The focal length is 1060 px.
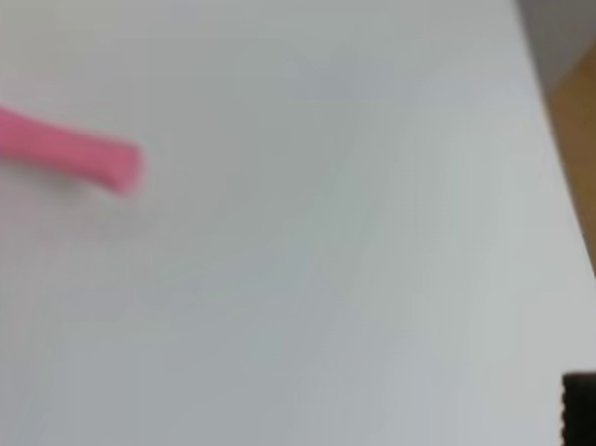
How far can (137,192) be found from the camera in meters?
0.521

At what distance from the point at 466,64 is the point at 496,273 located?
11.2cm

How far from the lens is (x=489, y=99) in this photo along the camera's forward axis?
1.785 ft

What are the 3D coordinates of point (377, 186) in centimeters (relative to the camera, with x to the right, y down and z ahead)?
(3.9, -1.8, 52.6)

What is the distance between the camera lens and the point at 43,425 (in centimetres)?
48.2

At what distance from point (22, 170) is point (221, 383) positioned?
0.144 meters

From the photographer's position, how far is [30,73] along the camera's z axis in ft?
1.766

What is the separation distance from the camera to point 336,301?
507 millimetres

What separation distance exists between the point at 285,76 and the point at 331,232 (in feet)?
0.284

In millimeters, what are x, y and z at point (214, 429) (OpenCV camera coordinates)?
(-38, 94, 485)

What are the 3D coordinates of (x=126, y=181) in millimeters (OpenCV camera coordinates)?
(-75, -18, 462)

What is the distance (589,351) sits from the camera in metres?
0.504

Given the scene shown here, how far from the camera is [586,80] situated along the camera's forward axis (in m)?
1.478

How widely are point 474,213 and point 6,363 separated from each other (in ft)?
0.769

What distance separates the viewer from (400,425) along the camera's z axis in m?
0.488

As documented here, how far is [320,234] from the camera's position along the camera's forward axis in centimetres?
51.7

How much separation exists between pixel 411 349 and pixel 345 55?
15.6 centimetres

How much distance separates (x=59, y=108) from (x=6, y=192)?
0.050 meters
